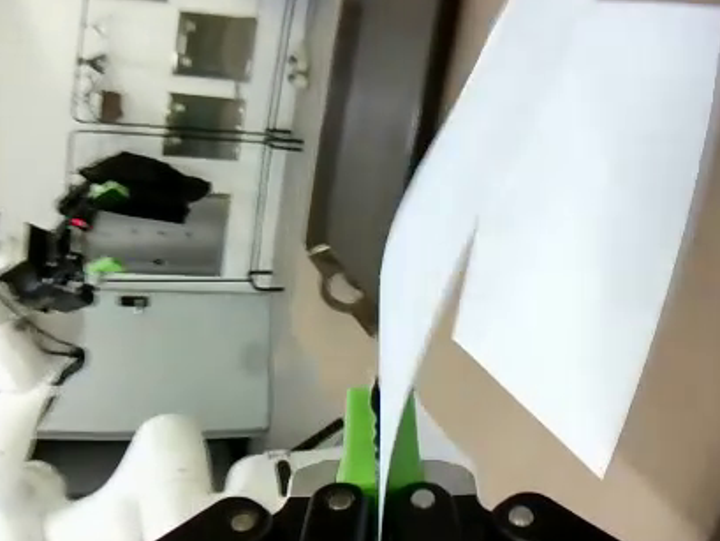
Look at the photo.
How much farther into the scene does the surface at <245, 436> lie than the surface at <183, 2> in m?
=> 1.47 m
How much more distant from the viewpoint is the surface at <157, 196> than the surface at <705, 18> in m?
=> 3.90 m
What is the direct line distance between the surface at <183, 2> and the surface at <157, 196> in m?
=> 1.33 m
